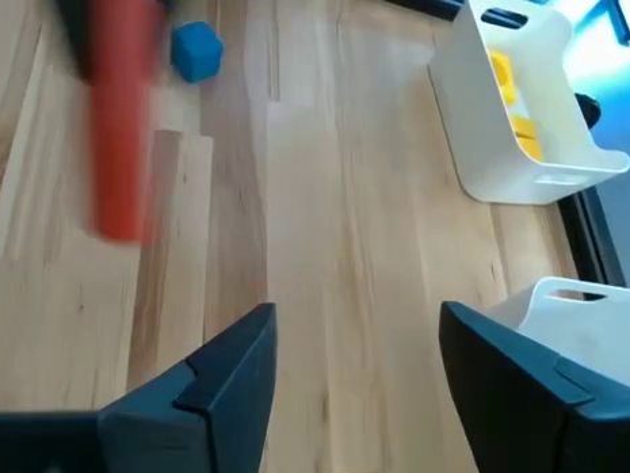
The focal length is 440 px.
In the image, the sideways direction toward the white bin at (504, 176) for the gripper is right.
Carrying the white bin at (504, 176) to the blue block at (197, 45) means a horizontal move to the left in the frame.
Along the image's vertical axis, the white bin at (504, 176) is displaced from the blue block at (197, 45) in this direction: down.
